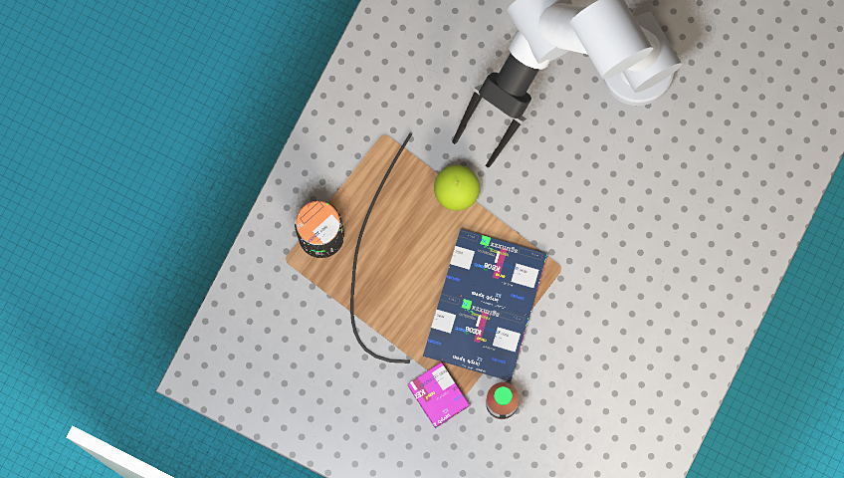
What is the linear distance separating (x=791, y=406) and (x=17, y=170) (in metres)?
1.686

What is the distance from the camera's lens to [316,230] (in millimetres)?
4657

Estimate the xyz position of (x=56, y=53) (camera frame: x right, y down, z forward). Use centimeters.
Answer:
(-77.3, -39.2, 578.0)

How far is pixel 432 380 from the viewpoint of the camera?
4.719 metres

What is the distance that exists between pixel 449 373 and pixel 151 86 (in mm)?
1312

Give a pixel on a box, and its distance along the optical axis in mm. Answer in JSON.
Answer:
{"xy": [438, 395], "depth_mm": 4715}

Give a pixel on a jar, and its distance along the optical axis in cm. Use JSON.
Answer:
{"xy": [319, 229], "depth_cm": 465.7}

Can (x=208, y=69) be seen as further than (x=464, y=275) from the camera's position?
Yes

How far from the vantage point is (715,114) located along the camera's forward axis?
4.826m

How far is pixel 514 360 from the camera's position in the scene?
4.742 meters

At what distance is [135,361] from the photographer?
5668mm

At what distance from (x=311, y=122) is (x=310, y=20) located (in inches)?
39.01

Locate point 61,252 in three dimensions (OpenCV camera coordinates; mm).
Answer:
(-753, 28, 5709)

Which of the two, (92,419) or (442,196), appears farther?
(92,419)

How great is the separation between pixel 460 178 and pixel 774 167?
22.02 inches

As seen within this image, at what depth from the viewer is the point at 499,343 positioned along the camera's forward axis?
15.575 ft

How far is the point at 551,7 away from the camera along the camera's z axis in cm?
453.2

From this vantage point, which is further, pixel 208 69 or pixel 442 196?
pixel 208 69

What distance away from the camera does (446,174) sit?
4742 mm
